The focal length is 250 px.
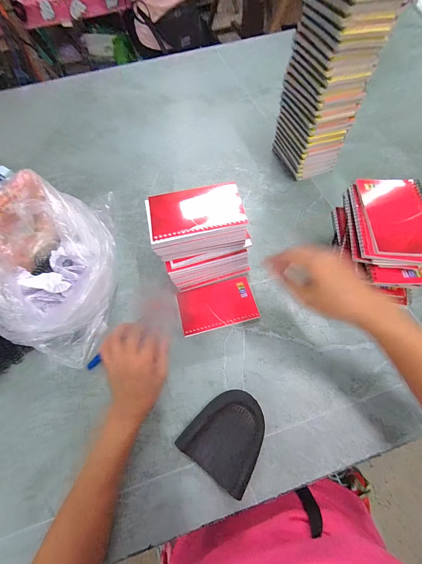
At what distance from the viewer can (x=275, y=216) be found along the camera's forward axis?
52.5cm

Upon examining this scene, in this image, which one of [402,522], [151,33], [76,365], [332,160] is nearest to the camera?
[76,365]

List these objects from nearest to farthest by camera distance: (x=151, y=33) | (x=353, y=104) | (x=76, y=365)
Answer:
1. (x=76, y=365)
2. (x=353, y=104)
3. (x=151, y=33)

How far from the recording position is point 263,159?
606 millimetres

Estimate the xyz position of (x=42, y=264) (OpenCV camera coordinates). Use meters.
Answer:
(-0.338, -0.035, 0.498)

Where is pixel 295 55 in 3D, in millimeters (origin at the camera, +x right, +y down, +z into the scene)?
(156, -415, 456)

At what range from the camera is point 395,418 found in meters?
0.347

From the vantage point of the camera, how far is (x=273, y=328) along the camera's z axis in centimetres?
41.3

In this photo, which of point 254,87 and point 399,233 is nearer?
point 399,233

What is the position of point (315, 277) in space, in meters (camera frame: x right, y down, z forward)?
(0.112, -0.005, 0.266)

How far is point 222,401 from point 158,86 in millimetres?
943

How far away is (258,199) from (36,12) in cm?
185.3

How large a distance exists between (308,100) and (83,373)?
0.611m

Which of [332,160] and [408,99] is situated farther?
[408,99]

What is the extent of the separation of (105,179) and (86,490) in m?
0.606

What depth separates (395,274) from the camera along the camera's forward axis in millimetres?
327

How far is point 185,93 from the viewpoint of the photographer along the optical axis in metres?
0.791

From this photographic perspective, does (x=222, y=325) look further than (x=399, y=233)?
Yes

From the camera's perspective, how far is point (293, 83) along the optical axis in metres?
0.476

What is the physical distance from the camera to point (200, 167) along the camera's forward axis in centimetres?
61.0

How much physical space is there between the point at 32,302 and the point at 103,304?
4.75 inches

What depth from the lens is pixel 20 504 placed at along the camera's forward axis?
0.323m

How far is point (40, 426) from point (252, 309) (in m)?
0.367
